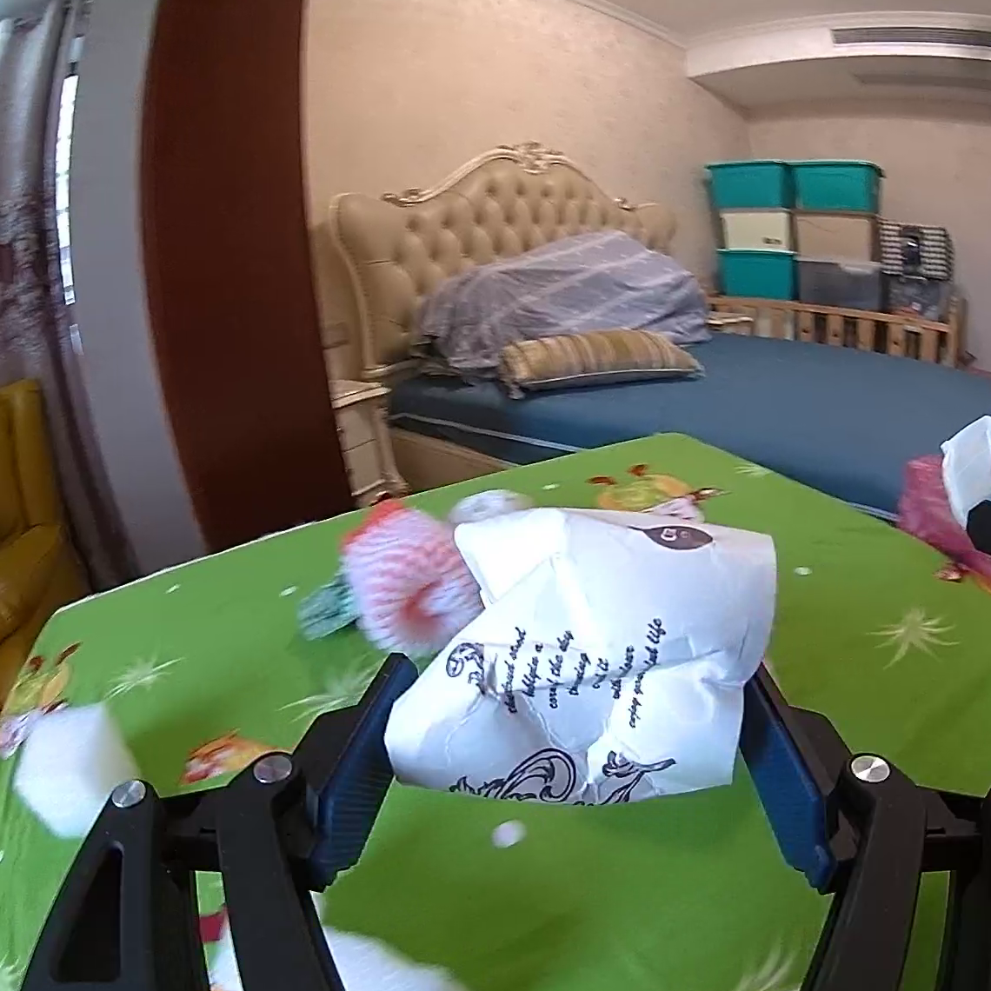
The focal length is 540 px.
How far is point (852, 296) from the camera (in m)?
2.785
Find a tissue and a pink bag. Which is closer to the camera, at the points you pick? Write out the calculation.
Tissue: pixel (606, 661), depth ~ 8.9 cm
Pink bag: pixel (925, 513), depth ~ 40.6 cm
Comparison: 8.9 < 40.6
Answer: tissue
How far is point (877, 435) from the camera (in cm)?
102.2
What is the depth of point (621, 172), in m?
2.599
